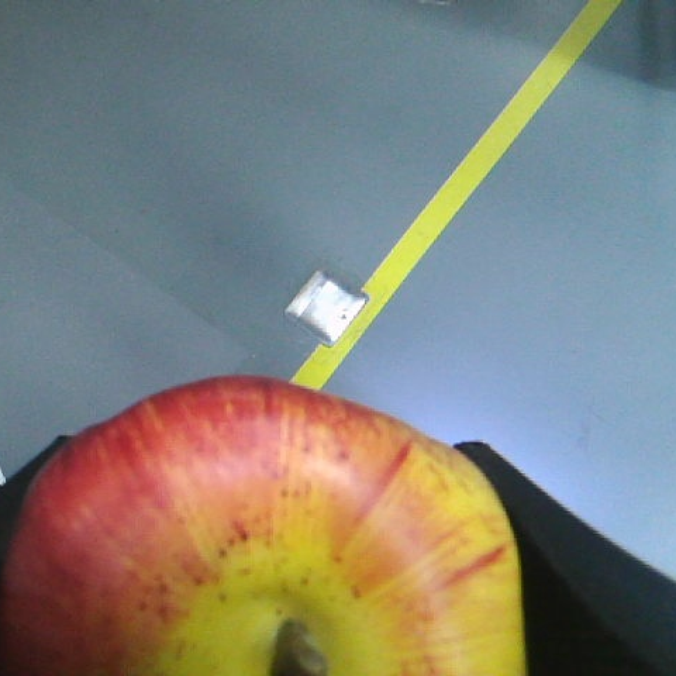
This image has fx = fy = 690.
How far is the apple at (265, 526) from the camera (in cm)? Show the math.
Physical size ≈ 6.3 cm
Opposite edges: (17, 526), (509, 526)
Size in the image = 509 − 17 = 492 px
Depth = focal length × physical size ÷ size in the image = 690 × 6.3 ÷ 492 = 8.8 cm
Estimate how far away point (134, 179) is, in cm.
153.5
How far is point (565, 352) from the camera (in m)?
1.061
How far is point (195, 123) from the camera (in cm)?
155.2
